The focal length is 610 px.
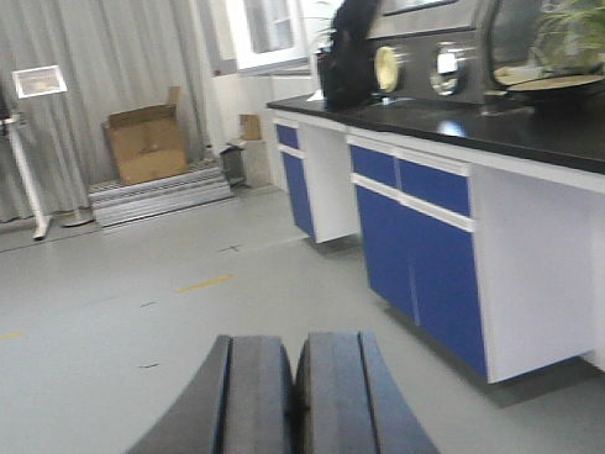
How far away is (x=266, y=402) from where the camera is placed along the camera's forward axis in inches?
3.79

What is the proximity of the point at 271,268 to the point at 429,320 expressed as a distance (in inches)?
47.24

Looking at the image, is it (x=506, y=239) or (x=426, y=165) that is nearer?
(x=506, y=239)

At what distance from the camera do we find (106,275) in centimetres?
324.2

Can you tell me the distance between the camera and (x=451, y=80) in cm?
169.8

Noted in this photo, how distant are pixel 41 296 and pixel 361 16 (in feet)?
6.911

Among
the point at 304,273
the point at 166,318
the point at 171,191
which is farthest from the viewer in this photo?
the point at 171,191

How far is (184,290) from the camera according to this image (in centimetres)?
286.0

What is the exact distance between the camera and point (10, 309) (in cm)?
297.7

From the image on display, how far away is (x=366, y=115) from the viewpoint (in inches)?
79.47

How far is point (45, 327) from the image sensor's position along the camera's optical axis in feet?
8.787

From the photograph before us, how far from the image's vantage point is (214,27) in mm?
3852

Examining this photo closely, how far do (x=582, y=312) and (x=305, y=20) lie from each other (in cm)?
206.6

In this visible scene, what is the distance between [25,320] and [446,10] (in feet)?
7.392

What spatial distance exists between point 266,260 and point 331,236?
37.0 centimetres

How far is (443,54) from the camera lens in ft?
5.572

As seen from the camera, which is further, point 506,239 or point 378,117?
point 378,117

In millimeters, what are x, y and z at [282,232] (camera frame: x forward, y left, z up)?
(3508, 117, -32)

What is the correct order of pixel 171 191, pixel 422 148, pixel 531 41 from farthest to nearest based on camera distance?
pixel 171 191 > pixel 531 41 > pixel 422 148

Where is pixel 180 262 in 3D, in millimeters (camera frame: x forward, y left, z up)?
(3262, 653, -189)

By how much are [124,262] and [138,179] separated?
1.217m

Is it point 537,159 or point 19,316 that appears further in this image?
point 19,316

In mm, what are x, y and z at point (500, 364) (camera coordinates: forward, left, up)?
(1599, -513, -357)
